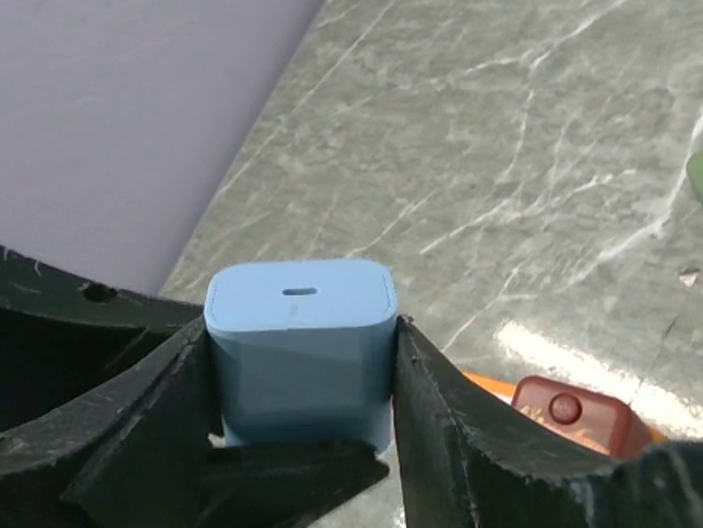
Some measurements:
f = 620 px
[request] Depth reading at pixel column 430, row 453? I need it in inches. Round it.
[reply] 4 in
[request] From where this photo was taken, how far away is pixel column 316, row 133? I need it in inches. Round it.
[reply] 26 in
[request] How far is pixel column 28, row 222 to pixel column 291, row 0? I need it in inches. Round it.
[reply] 16 in
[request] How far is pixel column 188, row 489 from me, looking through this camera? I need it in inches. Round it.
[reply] 5 in
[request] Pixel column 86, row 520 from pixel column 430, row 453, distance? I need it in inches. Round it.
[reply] 2 in
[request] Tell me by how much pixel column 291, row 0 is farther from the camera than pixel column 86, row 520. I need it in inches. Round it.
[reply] 27 in
